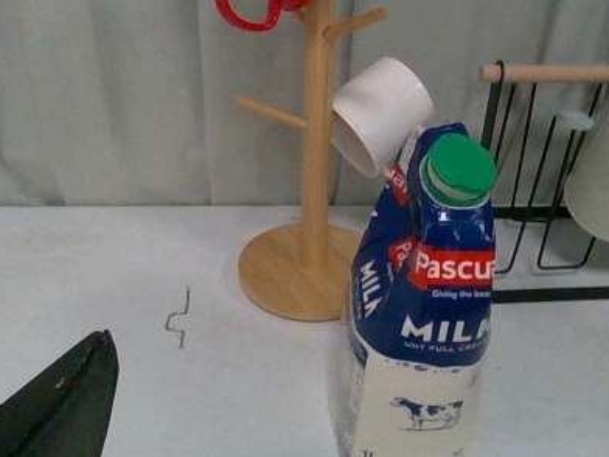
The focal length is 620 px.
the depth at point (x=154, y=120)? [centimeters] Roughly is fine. 54 cm.
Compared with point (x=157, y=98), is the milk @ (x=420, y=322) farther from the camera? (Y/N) N.
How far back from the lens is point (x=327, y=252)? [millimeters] 536 mm.
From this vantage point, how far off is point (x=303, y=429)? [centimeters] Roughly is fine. 40 cm.
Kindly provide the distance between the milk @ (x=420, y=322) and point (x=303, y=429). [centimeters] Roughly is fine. 15 cm.
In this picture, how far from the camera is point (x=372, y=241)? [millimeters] 346 mm.
